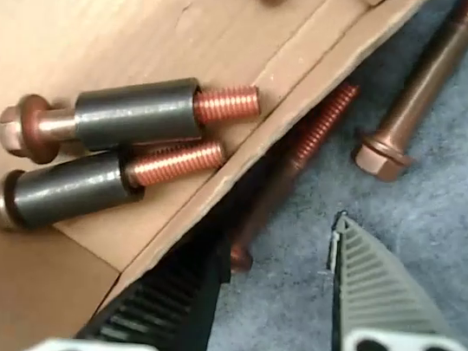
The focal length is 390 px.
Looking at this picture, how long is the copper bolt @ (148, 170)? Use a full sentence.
At full length, the copper bolt @ (148, 170) measures close to 29 mm.
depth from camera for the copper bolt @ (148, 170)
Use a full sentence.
The range from the camera to the copper bolt @ (148, 170) is 114 mm.
